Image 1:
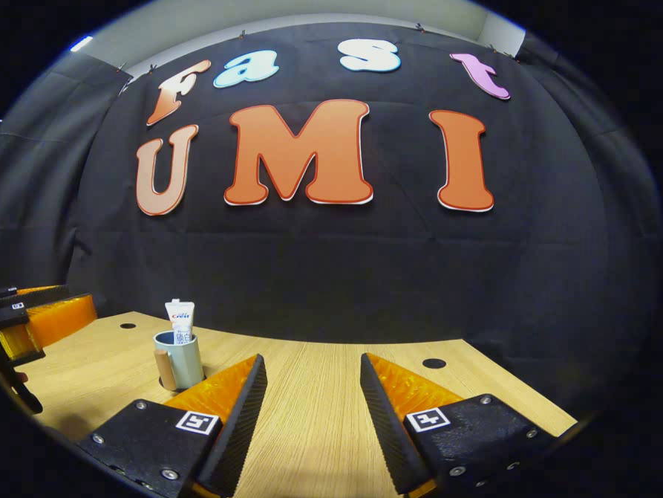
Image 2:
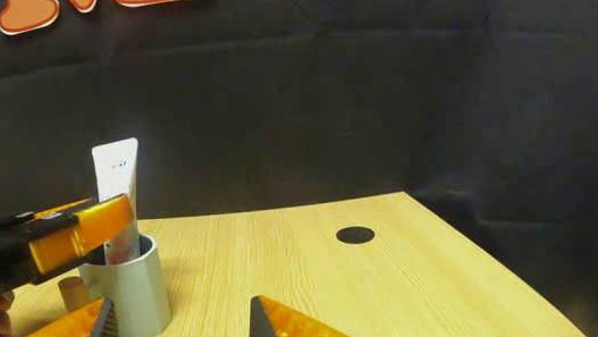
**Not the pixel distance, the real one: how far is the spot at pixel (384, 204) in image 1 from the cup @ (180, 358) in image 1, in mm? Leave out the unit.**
495

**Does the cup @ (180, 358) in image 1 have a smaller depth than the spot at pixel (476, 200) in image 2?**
yes

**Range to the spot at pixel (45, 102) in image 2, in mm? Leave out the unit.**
446

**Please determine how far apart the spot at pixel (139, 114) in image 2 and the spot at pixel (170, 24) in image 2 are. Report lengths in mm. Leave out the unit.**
155

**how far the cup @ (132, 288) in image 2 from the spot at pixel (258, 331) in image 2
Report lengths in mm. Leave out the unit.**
167

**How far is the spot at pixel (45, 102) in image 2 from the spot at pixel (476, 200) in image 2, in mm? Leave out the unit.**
760

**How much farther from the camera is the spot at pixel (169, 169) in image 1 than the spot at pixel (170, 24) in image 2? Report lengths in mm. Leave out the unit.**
90

